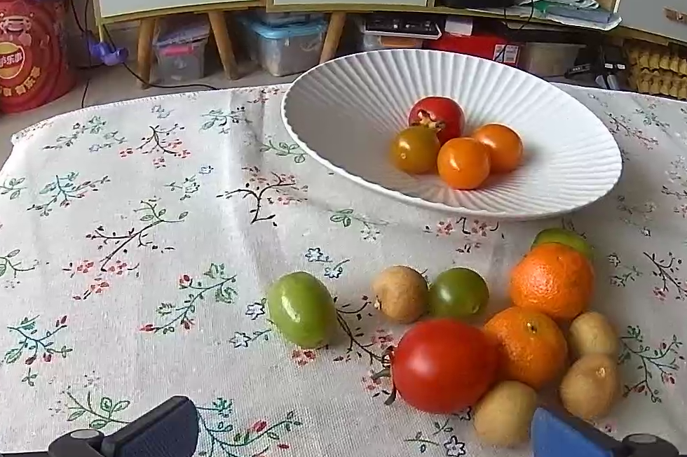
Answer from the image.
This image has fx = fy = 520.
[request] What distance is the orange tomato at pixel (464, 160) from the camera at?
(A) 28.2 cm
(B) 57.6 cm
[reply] (A)
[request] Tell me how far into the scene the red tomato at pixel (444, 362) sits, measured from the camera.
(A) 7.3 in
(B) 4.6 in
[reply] (A)
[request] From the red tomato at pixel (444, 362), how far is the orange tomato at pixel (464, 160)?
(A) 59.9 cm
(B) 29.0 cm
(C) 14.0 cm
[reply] (C)
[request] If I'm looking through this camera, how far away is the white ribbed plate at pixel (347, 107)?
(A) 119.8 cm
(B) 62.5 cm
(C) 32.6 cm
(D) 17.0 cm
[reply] (C)
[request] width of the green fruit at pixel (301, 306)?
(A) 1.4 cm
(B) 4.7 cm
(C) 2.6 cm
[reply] (C)
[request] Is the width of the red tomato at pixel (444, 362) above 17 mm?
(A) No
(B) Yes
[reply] (B)
